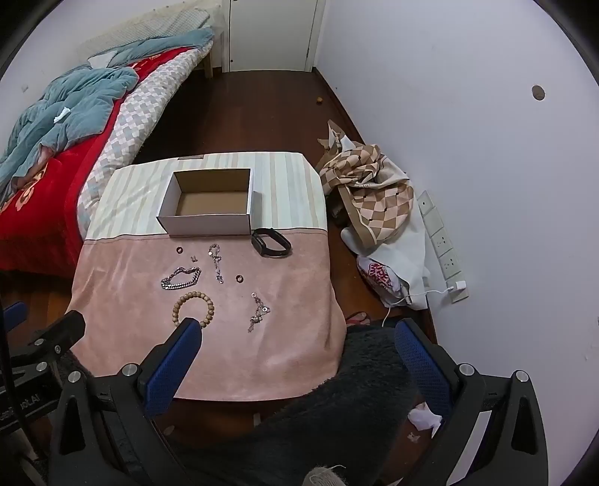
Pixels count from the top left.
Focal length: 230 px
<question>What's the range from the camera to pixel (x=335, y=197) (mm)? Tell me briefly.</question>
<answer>Roughly 875 millimeters.</answer>
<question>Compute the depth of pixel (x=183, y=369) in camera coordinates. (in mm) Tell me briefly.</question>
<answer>81 millimeters or so.</answer>
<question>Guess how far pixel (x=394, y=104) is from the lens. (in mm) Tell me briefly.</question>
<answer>Maybe 840 millimeters.</answer>
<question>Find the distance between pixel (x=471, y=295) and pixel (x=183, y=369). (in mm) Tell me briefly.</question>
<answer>The distance is about 803 millimeters.</answer>
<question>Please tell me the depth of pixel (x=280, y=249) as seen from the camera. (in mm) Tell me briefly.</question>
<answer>Roughly 439 millimeters from the viewpoint.</answer>
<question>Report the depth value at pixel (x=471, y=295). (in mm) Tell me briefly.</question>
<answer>Looks like 588 millimeters.</answer>
